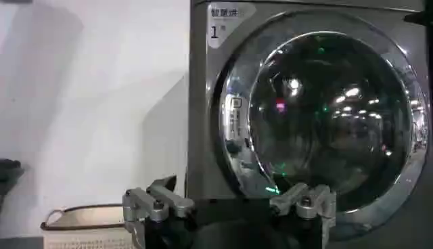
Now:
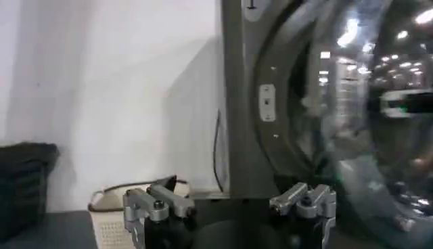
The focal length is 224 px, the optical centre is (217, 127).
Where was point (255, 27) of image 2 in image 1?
[217, 53]
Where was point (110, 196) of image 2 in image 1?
[69, 216]
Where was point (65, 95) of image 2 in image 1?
[39, 112]
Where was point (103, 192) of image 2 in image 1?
[62, 212]
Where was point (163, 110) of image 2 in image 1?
[138, 133]
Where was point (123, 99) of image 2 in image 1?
[99, 120]
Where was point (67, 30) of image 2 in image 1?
[53, 51]
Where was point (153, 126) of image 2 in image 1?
[127, 148]
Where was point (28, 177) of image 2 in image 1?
out of view
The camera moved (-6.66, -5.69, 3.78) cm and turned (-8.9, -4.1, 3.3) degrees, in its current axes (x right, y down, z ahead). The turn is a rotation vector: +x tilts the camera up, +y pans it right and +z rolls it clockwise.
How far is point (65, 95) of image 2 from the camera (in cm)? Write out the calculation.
Same point in image 1: (39, 112)
Lens distortion: small
Corrected for the turn = (39, 112) rotated by (8.9, 4.1, -3.3) degrees = (59, 88)
Shift in y = 88 − 95 = -7 px, too small to triangulate
Depth ≈ 151.9 cm
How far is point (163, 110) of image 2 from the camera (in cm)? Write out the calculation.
Same point in image 1: (138, 133)
Lens distortion: small
Corrected for the turn = (138, 133) rotated by (8.9, 4.1, -3.3) degrees = (155, 102)
Shift in x = 155 − 163 = -8 px, too small to triangulate
Depth ≈ 153.3 cm
